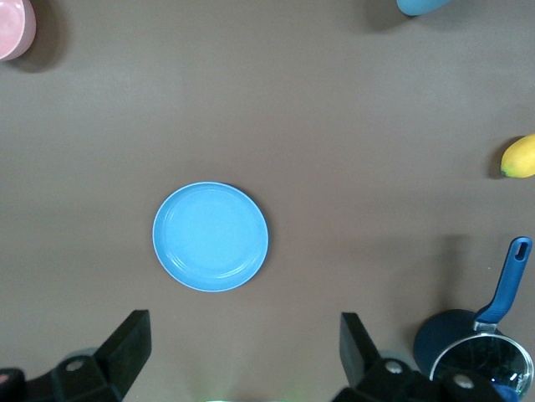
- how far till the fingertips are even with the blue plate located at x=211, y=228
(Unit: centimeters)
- 40.5cm along the approach axis.
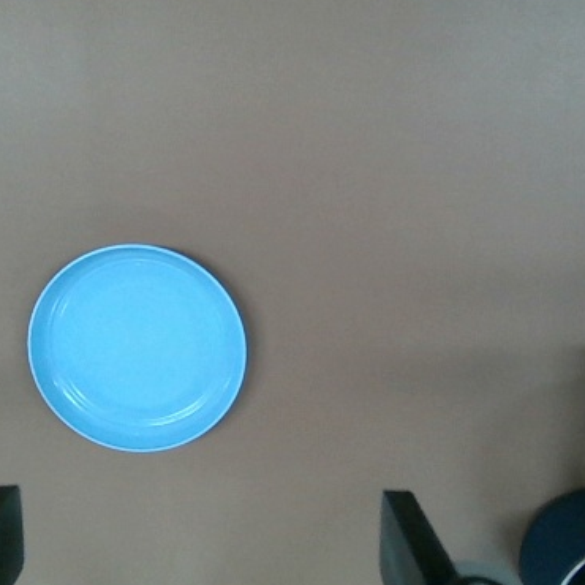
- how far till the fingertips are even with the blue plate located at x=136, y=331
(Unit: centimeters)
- 40.5cm along the approach axis.
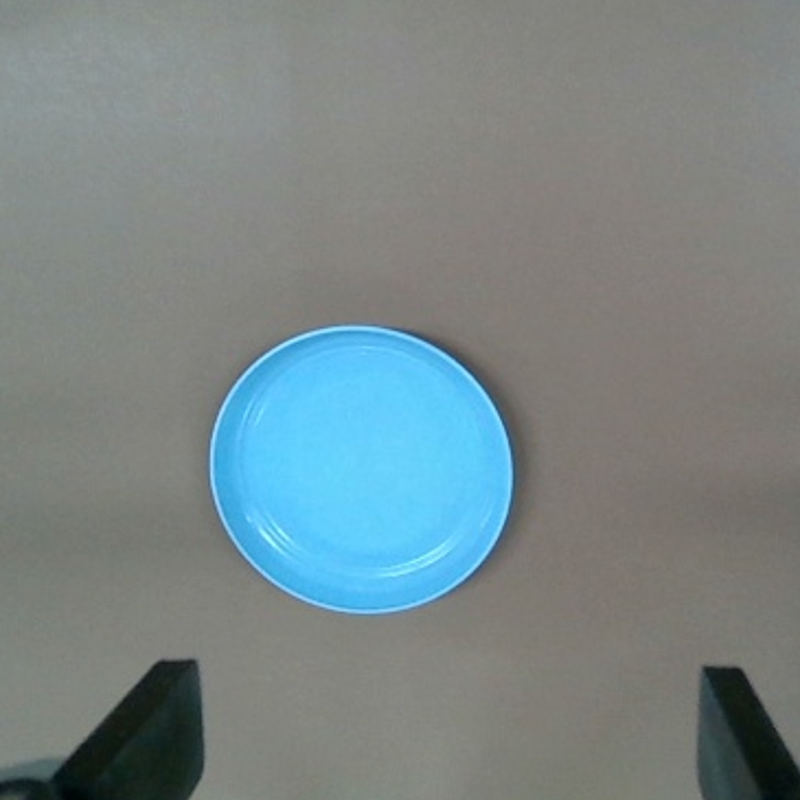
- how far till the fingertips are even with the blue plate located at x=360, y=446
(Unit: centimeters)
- 40.6cm along the approach axis.
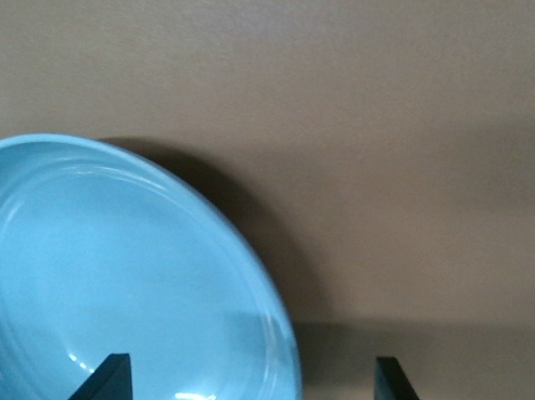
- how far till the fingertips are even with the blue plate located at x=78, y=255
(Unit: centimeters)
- 4.5cm along the approach axis.
